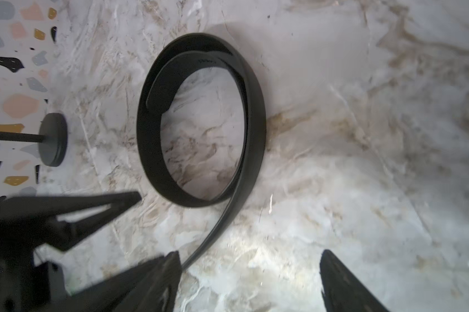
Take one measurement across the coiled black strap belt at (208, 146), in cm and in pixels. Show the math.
Actual size ≈ 19.5 cm
Edge pixels: (168, 44), (236, 214)
Size in pixels = √((236 − 168)² + (214 − 44)²) = 183 px
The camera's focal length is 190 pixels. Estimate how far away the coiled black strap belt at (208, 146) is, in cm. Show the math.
Distance = focal length × actual size ÷ size in pixels = 190 × 19.5 ÷ 183 = 20.2 cm
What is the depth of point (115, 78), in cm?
33.5
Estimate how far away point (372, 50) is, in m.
0.153
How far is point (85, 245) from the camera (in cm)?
36.0
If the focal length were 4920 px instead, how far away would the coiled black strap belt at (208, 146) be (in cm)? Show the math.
Distance = focal length × actual size ÷ size in pixels = 4920 × 19.5 ÷ 183 = 524.3 cm
